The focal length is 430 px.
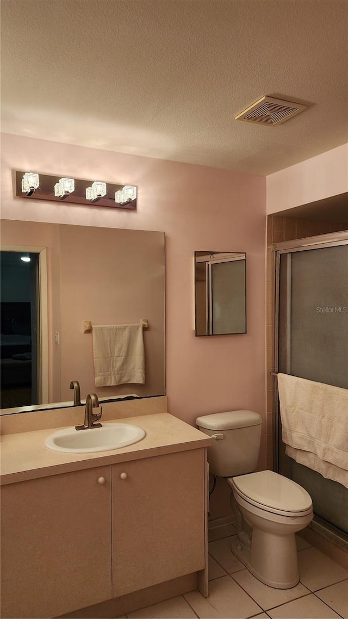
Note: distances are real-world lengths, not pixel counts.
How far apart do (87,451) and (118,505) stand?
0.92 feet

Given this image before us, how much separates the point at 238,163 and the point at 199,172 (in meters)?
0.25

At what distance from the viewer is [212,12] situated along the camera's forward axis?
52.1 inches

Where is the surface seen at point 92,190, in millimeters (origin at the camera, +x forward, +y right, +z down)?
(2332, -442, -644)

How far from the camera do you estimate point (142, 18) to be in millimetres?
1348

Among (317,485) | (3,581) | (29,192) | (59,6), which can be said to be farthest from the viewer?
(317,485)

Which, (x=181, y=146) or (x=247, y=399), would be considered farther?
(x=247, y=399)

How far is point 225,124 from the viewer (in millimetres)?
2109

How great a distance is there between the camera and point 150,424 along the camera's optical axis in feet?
7.63

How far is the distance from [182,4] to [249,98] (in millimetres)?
638

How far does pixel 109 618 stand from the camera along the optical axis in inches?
78.2

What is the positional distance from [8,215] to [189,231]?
1062 millimetres

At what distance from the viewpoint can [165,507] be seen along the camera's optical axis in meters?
2.02

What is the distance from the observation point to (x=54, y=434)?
2.14 m

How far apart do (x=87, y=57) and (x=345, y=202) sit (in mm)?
1694

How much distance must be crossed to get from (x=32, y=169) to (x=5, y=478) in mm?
1478

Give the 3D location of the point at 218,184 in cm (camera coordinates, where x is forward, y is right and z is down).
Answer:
(277, 28, -80)

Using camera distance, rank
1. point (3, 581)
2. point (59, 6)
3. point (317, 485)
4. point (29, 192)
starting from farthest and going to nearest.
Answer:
point (317, 485) > point (29, 192) > point (3, 581) > point (59, 6)

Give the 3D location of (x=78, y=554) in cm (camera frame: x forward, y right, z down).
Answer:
(183, -40, 104)

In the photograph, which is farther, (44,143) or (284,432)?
(284,432)

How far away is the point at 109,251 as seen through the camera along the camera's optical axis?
7.94 ft

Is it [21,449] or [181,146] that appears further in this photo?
[181,146]

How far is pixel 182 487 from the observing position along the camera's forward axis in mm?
2059
